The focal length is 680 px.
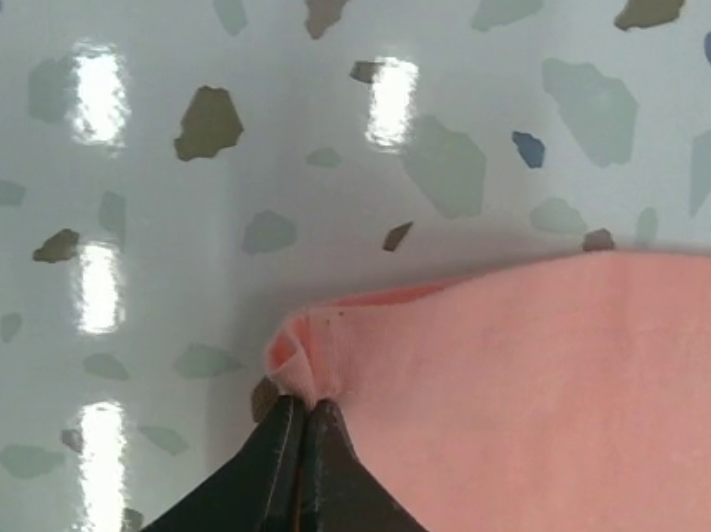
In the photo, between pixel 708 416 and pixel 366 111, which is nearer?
pixel 366 111

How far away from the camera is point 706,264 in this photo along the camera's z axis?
0.196 metres

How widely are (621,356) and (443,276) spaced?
5.9 cm

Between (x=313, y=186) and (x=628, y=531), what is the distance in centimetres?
14.5

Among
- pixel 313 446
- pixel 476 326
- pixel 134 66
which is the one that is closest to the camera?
pixel 313 446

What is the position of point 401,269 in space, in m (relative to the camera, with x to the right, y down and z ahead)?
(0.012, 0.001, 0.183)

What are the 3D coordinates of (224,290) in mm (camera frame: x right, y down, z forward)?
(-34, 6, 177)

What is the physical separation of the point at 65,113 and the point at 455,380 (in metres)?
0.121

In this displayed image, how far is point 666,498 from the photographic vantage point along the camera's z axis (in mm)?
207

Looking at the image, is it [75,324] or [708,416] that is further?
[708,416]

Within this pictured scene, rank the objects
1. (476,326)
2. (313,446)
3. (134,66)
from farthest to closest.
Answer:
(476,326), (134,66), (313,446)

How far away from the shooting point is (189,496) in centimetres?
9.1

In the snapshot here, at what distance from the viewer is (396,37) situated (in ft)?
0.566

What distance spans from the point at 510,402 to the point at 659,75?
0.321ft

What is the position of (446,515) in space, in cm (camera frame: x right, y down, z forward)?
(2.6, 7.3, 19.3)

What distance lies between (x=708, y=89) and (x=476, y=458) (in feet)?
0.396

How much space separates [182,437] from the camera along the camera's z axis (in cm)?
18.2

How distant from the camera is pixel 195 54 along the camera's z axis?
16.6cm

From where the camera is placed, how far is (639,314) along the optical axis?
0.637ft

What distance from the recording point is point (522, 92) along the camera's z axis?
0.180m

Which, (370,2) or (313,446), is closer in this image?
(313,446)

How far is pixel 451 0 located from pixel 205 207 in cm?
8.1

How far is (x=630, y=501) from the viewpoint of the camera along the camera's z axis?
0.205m
